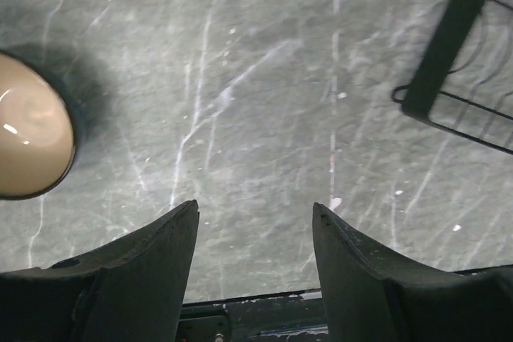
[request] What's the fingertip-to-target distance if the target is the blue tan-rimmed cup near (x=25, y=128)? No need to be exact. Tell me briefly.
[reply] Right now, the blue tan-rimmed cup near (x=25, y=128) is 27 cm from the gripper tips.
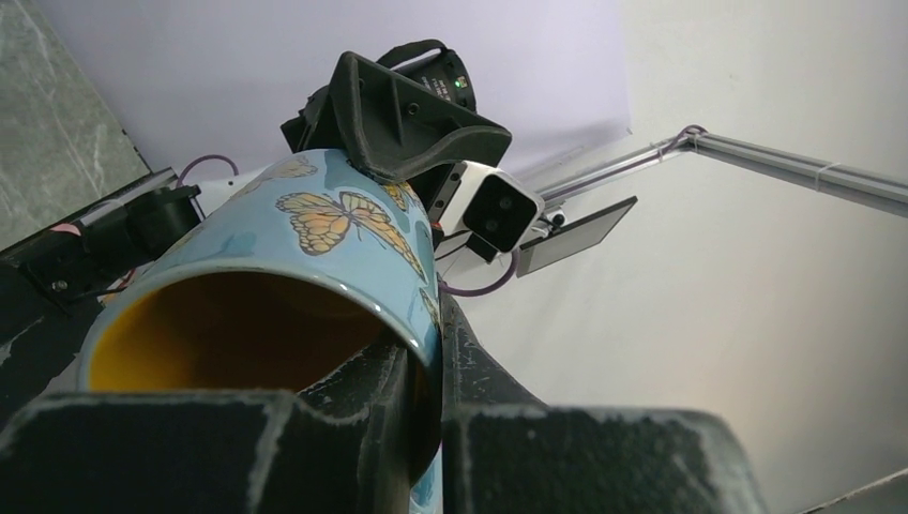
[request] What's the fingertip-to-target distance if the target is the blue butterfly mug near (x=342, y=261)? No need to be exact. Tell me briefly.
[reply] Right now, the blue butterfly mug near (x=342, y=261) is 5 cm from the gripper tips.
